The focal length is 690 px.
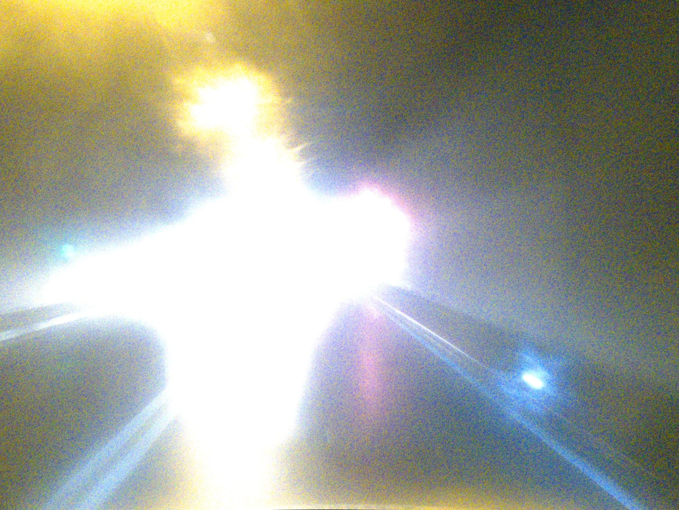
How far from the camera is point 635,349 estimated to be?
7.74 metres

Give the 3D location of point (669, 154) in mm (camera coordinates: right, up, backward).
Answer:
(3524, 1017, -7390)

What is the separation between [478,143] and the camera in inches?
574

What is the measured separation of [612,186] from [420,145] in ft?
38.1

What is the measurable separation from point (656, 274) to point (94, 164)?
16.6 meters

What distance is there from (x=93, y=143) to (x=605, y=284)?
15.0 metres

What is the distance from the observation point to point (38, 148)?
52.1 ft

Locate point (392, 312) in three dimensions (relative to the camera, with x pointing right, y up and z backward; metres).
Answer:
(1.35, -1.39, -17.42)

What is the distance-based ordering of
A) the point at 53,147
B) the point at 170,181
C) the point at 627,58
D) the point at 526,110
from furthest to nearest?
1. the point at 170,181
2. the point at 53,147
3. the point at 526,110
4. the point at 627,58

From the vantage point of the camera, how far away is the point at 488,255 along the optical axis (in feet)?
48.5

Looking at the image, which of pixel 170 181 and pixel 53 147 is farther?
pixel 170 181

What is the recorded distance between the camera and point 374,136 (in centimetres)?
2220

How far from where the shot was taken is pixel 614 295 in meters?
8.57

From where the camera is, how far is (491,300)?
1390cm

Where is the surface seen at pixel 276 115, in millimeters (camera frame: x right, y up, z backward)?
(-1718, 3606, -18597)

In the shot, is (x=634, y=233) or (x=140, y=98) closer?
(x=634, y=233)

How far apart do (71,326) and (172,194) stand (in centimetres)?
1823

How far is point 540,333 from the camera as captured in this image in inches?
429

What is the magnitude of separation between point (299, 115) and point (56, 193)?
6.74m

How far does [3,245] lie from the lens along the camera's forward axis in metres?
15.0

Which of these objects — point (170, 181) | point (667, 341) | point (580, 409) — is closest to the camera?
point (580, 409)

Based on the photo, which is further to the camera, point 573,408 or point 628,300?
point 628,300

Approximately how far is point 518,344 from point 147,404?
19.5 ft
